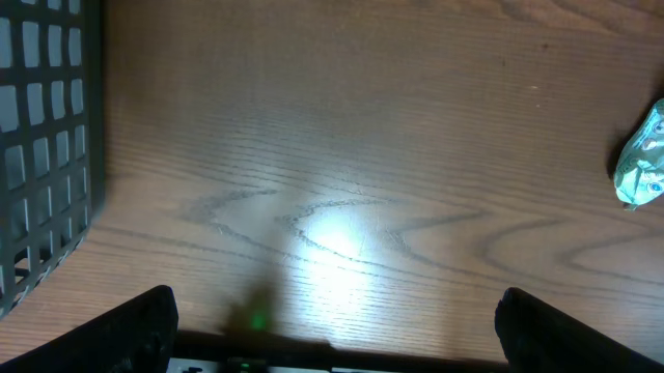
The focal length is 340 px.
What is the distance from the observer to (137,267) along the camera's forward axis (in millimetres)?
370

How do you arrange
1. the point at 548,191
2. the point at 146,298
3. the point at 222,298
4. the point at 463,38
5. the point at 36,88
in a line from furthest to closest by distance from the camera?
the point at 222,298
the point at 548,191
the point at 463,38
the point at 36,88
the point at 146,298

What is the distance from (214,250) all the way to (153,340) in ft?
0.951

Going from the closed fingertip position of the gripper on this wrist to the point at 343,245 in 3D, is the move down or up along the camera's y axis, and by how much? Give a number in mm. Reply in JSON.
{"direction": "down", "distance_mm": 29}

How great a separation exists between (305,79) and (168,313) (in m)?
0.251

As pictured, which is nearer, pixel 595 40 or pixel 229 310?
pixel 595 40

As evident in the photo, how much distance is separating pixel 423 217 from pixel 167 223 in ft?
0.882

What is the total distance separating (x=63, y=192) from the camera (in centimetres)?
26.0

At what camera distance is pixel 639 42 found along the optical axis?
29.8cm

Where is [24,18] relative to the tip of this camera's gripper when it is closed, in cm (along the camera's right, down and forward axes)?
(-18.1, -13.3, 10.2)

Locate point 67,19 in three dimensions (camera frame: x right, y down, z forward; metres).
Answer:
(-0.187, -0.118, 0.233)

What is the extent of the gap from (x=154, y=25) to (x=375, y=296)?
0.349 m

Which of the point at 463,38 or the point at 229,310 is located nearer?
the point at 463,38

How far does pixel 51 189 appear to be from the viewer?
0.799ft

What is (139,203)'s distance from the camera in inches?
13.56

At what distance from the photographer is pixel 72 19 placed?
238 mm

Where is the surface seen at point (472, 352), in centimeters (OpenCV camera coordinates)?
(17.1, 20.6, 41.5)

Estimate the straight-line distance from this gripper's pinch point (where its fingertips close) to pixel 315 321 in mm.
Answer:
327

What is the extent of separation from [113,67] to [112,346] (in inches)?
12.15

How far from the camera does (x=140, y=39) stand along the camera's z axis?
294mm

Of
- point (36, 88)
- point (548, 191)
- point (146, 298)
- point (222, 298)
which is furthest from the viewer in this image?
point (222, 298)

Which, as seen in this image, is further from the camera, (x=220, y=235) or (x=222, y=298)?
(x=222, y=298)

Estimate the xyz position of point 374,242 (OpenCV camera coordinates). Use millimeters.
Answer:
(42, 60, 363)

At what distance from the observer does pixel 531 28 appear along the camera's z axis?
0.294m

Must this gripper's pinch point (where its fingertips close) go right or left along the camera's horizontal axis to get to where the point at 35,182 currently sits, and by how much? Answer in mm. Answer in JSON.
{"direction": "left", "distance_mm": 202}

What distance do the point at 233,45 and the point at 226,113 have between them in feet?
0.200

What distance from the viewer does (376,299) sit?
38.7cm
